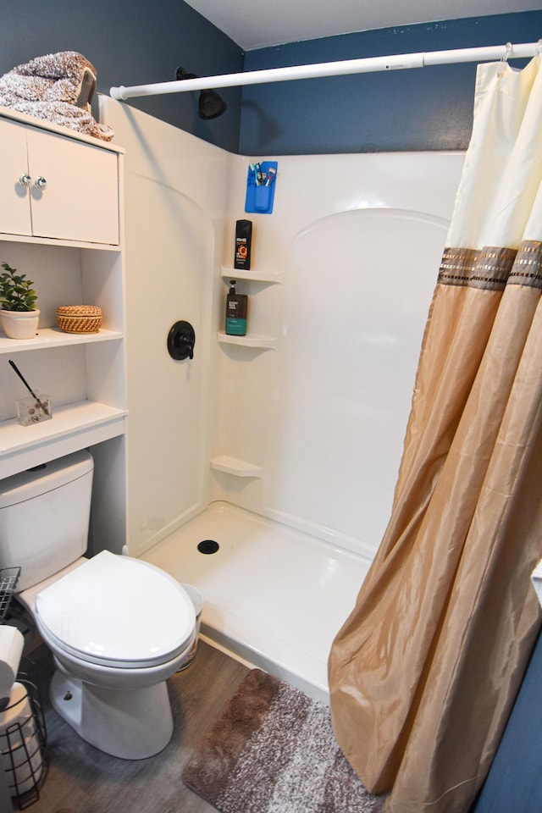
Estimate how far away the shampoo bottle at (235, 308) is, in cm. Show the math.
Opposite edges: (233, 280), (231, 336)
Physical size ≈ 27.7 cm
Size in the image = √((233 − 231)² + (336 − 280)²) = 56 px
Focal length ≈ 420 px
Distance = focal length × physical size / size in the image = 420 × 27.7 / 56 = 207.8 cm
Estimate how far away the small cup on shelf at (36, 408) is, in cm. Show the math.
Opposite edges: (16, 410), (52, 410)
Physical size ≈ 11.4 cm
Size in the image = 52 − 16 = 36 px
Distance = focal length × physical size / size in the image = 420 × 11.4 / 36 = 133.0 cm
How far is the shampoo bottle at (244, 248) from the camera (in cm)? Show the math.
Opposite edges: (244, 219), (241, 270)
Physical size ≈ 24.1 cm
Size in the image = √((244 − 241)² + (270 − 219)²) = 51 px
Distance = focal length × physical size / size in the image = 420 × 24.1 / 51 = 198.5 cm
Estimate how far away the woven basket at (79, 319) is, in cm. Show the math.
Opposite edges: (56, 319), (102, 319)
Physical size ≈ 14.9 cm
Size in the image = 102 − 56 = 46 px
Distance = focal length × physical size / size in the image = 420 × 14.9 / 46 = 136.0 cm
